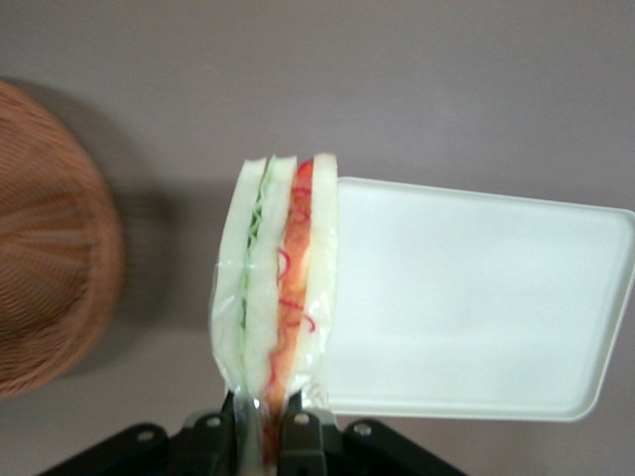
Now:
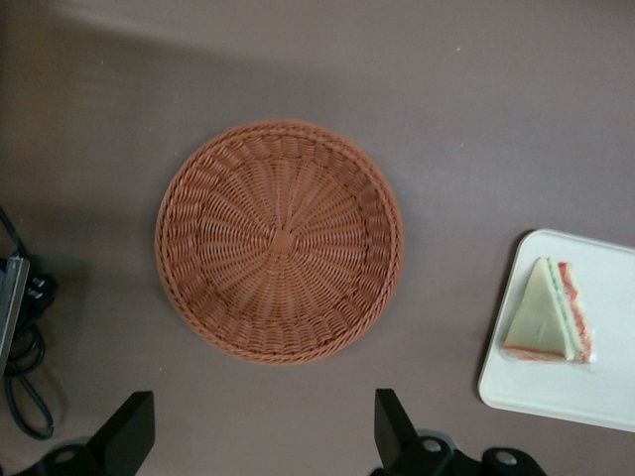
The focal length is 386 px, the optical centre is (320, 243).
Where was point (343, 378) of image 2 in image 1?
[118, 398]
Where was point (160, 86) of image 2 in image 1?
out of view
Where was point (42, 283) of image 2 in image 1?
out of view
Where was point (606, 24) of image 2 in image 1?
out of view
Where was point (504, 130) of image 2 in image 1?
[275, 50]
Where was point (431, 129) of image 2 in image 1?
[169, 58]
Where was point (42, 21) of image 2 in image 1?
out of view
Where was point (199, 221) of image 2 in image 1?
out of view
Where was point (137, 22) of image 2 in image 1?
out of view
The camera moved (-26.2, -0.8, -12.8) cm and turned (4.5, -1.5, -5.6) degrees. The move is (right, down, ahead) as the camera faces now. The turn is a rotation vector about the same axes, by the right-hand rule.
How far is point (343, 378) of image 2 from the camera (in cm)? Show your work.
Match in image 1: (118, 398)
Lens distortion: small
With the camera's turn undone = (118, 398) rotated by (-4.5, 1.5, 5.6) degrees = (108, 411)
Disparity in x = 108 - 343 = -235 px
Pixels from centre = 108 - 320 = -212 px
Depth = (focal length * move right - pixels from centre * move ahead) / disparity = (386 * (-26.2) - (-212) * (-12.8)) / (-235) = (-10113.2 - 2713.6) / (-235) = -12826.8 / (-235) = 54.6 cm
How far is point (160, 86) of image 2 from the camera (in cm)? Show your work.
Match in image 1: out of view, so can't triangulate
Depth by eye: about 47.7 cm
